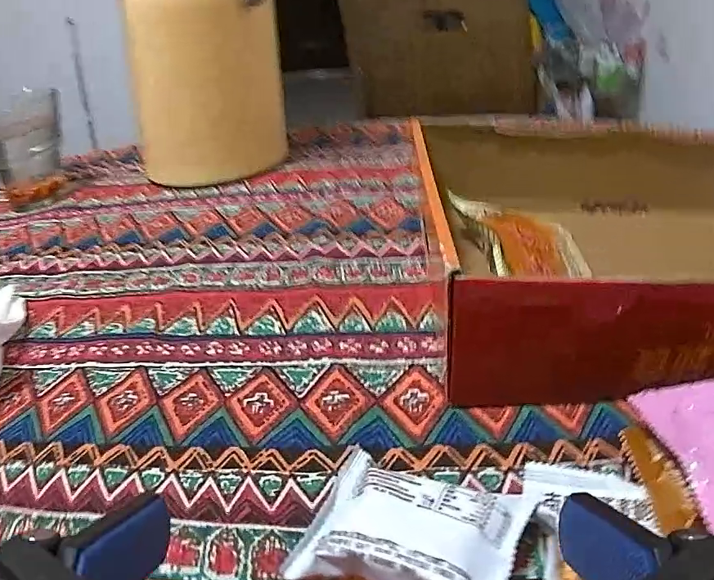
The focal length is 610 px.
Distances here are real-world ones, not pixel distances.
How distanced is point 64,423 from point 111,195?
31.8 cm

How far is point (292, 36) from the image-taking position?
4.44 m

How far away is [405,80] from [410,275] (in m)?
0.82

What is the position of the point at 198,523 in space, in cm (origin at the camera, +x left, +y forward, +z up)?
(6.2, 21.9, -9.0)

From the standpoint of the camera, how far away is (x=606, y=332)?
0.24 meters

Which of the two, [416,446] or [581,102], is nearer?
[416,446]

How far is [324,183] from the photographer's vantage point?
0.51 metres

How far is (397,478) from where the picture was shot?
204mm

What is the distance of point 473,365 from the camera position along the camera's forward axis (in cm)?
25.5

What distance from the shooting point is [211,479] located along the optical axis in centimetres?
23.9

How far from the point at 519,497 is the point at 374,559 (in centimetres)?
6.0

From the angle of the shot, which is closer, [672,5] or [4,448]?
[4,448]

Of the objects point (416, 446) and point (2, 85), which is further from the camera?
point (2, 85)

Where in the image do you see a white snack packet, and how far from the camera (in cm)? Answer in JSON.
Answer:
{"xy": [417, 546], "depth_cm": 17.7}

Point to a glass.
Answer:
(20, 146)

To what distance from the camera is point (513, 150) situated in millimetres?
430

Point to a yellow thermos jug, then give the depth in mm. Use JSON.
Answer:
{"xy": [204, 39], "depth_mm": 468}

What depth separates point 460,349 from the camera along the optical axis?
251mm

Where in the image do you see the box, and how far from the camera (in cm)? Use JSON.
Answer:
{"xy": [662, 342], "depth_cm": 24.5}

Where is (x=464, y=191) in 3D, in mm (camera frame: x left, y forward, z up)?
(-80, 448, 74)

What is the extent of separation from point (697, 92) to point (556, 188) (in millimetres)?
1477
